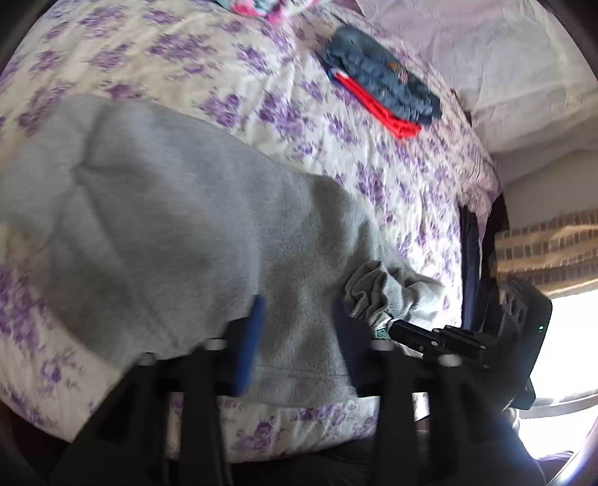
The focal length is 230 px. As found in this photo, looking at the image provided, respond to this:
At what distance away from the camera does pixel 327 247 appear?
0.698ft

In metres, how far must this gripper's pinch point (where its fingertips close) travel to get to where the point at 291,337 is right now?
0.067

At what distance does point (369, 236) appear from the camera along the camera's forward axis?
0.237 m

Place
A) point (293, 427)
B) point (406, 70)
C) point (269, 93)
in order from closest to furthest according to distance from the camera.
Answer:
point (293, 427), point (269, 93), point (406, 70)

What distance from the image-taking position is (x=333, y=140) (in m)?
0.277

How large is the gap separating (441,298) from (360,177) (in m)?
0.208

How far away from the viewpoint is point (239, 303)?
15.3cm

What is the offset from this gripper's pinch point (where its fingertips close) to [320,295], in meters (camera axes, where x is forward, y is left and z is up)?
(0.073, -0.021, -0.009)

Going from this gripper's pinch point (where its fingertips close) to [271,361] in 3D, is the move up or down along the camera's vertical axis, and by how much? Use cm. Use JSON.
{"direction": "down", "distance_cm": 6.0}

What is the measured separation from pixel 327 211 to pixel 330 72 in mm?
268

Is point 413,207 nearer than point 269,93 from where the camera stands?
No

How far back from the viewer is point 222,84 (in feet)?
0.596

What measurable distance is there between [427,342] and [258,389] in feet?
0.515

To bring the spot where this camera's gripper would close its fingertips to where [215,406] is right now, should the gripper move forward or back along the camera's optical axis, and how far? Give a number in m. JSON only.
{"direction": "back", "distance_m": 0.078}

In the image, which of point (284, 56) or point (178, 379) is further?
point (284, 56)

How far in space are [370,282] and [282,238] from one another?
9.5 cm

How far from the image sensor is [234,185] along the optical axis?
155mm

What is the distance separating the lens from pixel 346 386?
0.194 meters

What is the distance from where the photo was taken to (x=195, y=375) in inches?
2.42

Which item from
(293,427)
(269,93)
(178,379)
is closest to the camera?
(178,379)

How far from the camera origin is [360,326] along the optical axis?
0.318 ft

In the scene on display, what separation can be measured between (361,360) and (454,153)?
76.6cm

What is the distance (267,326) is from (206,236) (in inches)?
3.46

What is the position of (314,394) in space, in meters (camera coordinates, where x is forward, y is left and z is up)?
(0.177, -0.015, -0.135)

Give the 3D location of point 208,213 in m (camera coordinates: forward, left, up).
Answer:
(0.138, 0.056, 0.021)

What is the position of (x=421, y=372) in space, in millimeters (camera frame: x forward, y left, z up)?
(67, -46, -47)

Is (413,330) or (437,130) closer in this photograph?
(413,330)
